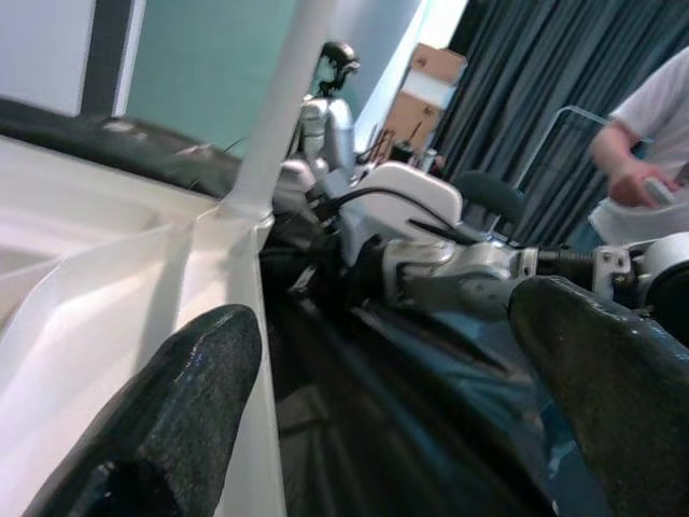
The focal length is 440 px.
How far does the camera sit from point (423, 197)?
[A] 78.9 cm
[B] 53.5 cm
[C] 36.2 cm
C
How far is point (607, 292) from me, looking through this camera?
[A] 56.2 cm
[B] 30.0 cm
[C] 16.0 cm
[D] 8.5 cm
B
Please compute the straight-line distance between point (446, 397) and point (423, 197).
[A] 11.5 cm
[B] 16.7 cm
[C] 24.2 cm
B
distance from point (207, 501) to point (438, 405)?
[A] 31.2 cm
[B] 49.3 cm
A
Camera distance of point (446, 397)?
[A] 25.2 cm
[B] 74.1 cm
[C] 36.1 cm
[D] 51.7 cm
C
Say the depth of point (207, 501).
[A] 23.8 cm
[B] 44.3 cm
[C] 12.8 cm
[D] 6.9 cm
D
